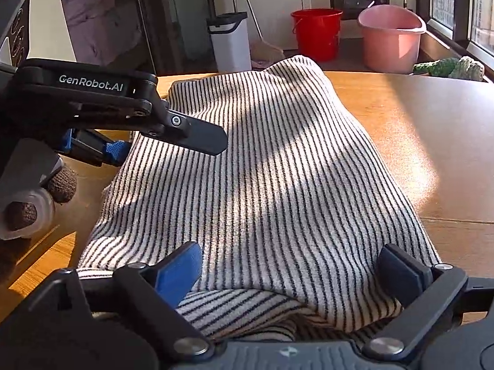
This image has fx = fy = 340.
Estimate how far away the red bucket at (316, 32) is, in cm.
212.5
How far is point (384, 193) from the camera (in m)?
0.190
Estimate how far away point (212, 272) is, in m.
0.154
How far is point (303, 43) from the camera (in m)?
2.029
